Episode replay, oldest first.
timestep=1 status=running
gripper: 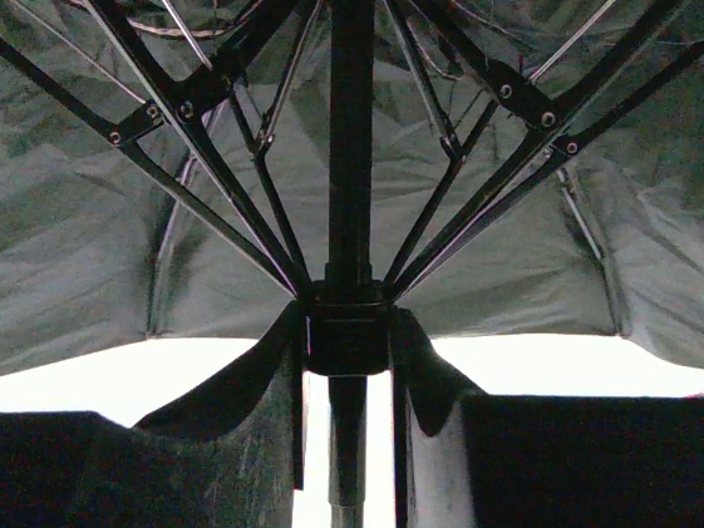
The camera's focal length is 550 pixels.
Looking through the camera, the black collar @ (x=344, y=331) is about 0.137 m away.
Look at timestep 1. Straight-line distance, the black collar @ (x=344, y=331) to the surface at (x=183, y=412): 0.063 m.
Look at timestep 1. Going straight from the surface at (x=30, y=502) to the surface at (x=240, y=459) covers 0.035 m.
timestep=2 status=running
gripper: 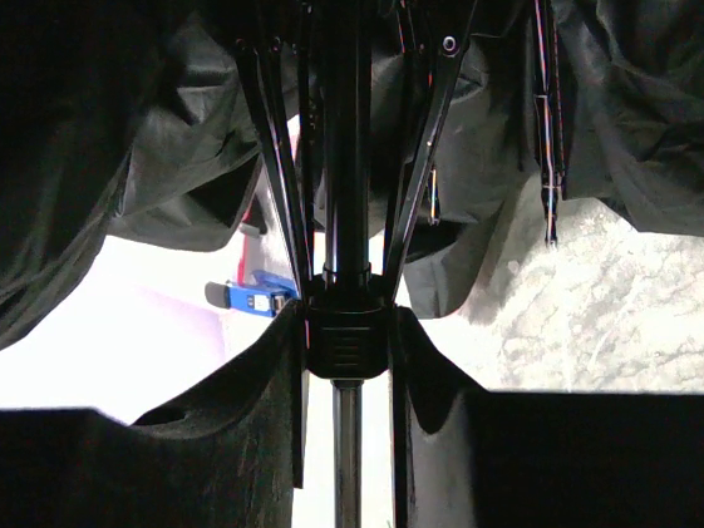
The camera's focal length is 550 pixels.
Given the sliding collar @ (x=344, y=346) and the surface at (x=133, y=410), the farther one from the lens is the surface at (x=133, y=410).
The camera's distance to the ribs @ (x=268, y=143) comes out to 0.121 m.
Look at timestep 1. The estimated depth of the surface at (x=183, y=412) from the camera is 0.078 m.
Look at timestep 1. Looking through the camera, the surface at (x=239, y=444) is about 0.066 m away.
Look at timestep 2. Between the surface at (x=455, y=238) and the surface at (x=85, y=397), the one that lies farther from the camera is the surface at (x=85, y=397).
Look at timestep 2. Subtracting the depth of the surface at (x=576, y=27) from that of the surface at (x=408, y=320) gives -0.032 m.
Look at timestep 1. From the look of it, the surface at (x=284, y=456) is 0.097 m from the camera.
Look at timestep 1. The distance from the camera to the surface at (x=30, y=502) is 0.034 m.
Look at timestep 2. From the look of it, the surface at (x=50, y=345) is 0.752 m from the camera.
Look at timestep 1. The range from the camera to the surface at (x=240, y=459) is 0.067 m.
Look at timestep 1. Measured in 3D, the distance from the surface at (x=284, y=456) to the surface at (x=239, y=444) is 0.033 m.
